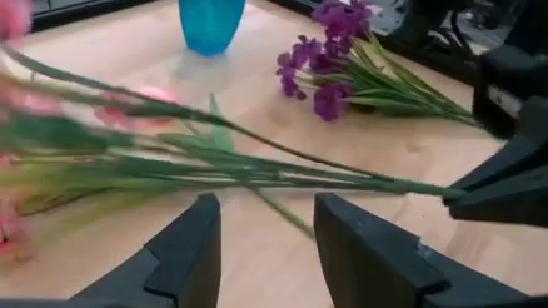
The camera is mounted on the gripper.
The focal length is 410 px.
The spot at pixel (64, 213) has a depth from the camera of 12in.
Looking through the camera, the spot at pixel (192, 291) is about 3in away.
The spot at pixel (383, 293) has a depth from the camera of 3in.
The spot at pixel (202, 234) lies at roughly 3in from the camera.
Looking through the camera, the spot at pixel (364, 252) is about 3in away.
